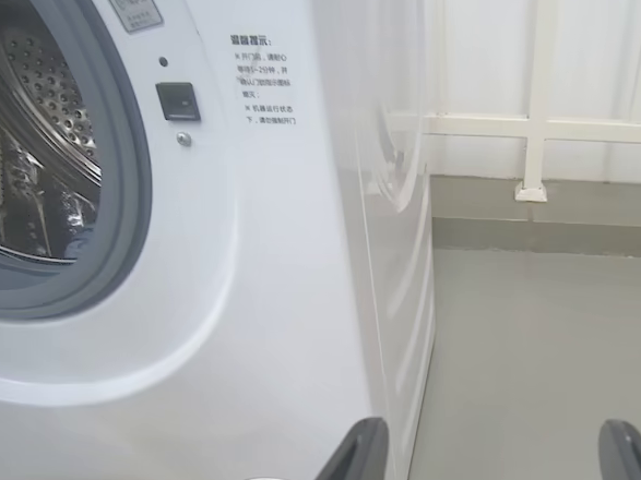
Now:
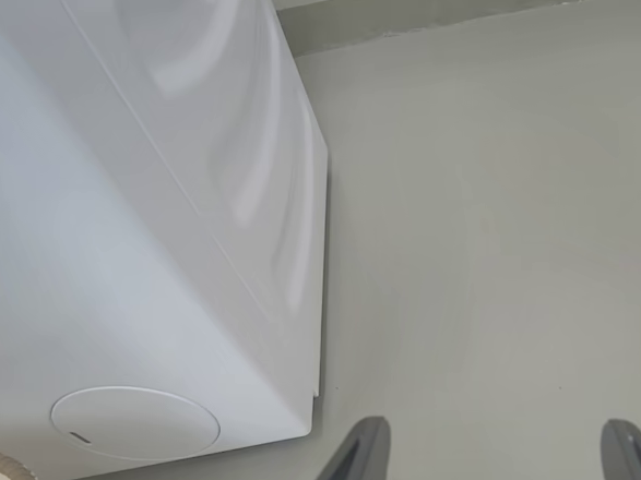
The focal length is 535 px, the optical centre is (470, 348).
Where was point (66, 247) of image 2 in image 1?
[317, 397]
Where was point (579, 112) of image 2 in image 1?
[627, 346]
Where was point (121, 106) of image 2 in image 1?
[376, 330]
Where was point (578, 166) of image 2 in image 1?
[619, 388]
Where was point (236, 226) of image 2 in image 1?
[394, 394]
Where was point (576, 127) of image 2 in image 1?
[623, 356]
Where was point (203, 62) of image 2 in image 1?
[403, 291]
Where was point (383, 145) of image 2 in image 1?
[476, 334]
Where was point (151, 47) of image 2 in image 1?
[390, 291]
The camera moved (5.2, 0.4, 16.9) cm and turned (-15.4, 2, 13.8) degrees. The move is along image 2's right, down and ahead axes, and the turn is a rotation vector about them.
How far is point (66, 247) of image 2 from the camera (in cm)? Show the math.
Match in image 1: (317, 397)
Lens distortion: small
With the camera's turn undone = (317, 397) rotated by (15.4, -2, -13.8) degrees = (295, 291)
Parallax in x = 295 - 66 = 229 px
Pixels from centre = 295 - 470 = -175 px
Depth = (focal length * move right - pixels from centre * move ahead) / parallax = (535 * 5.2 - (-175) * 16.9) / 229 = (2782 - (-2957.5)) / 229 = 5739.5 / 229 = 25.1 cm
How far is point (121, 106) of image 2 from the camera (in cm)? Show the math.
Match in image 1: (376, 330)
Lens distortion: small
With the camera's turn undone = (376, 330) rotated by (15.4, -2, -13.8) degrees = (333, 209)
Parallax in x = 333 - 121 = 212 px
Pixels from centre = 333 - 470 = -137 px
Depth = (focal length * move right - pixels from centre * move ahead) / parallax = (535 * 5.2 - (-137) * 16.9) / 212 = (2782 - (-2315.3)) / 212 = 5097.3 / 212 = 24.0 cm
